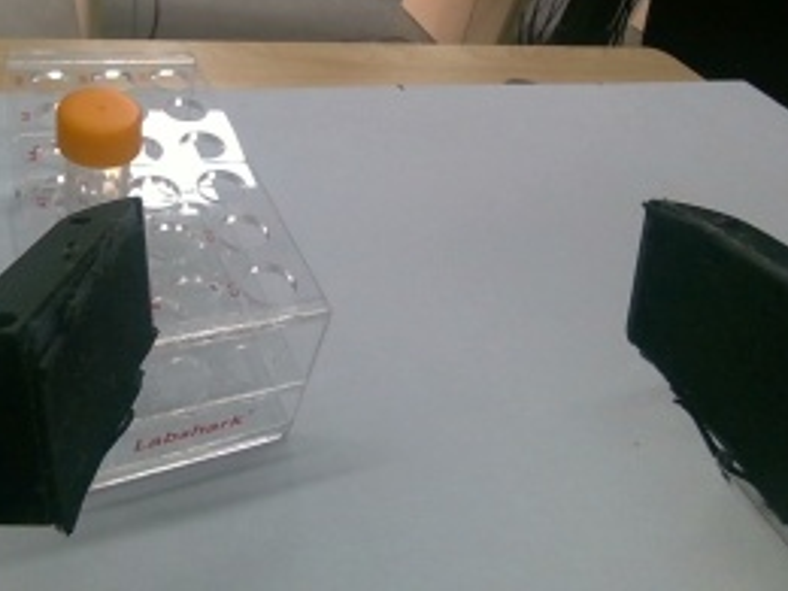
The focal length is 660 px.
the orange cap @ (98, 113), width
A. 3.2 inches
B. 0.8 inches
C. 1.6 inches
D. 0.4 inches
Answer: B. 0.8 inches
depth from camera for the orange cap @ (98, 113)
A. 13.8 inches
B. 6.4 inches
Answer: B. 6.4 inches
